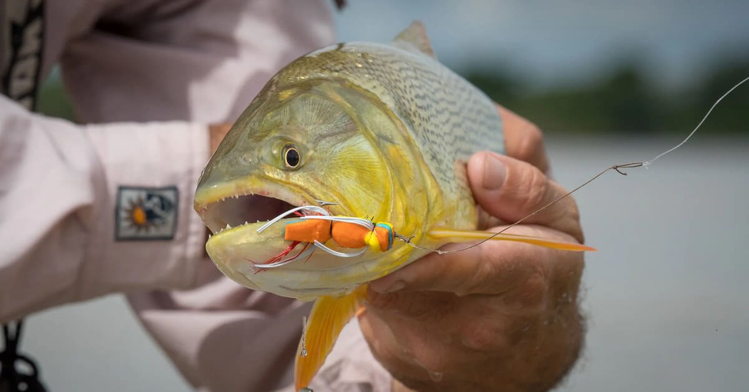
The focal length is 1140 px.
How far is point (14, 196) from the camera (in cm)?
73.5
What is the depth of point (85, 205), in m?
0.748
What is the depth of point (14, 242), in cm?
71.9
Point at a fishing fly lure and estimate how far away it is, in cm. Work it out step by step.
Position in the image: (326, 231)
Edge pixels: (258, 231), (394, 231)
Apparent size = 394 − 258 = 136 px
True size ≈ 6.0 cm
Distance from the camera = focal length × true size / apparent size = 1140 × 6.0 / 136 = 50.3 cm
